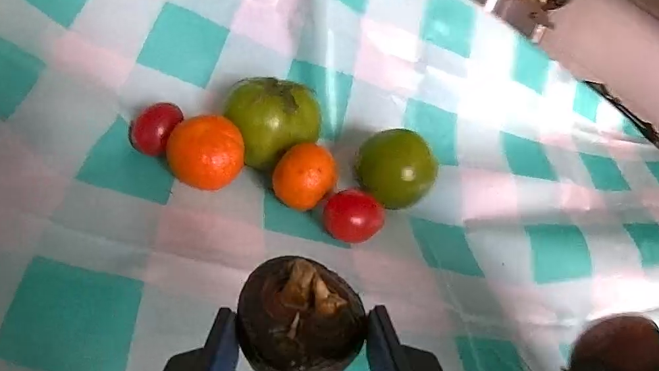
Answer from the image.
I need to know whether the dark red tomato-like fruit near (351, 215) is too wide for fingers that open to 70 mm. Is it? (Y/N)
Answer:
N
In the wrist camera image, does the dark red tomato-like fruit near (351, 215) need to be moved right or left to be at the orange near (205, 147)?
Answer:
left
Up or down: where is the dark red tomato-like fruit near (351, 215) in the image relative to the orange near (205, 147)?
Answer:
down
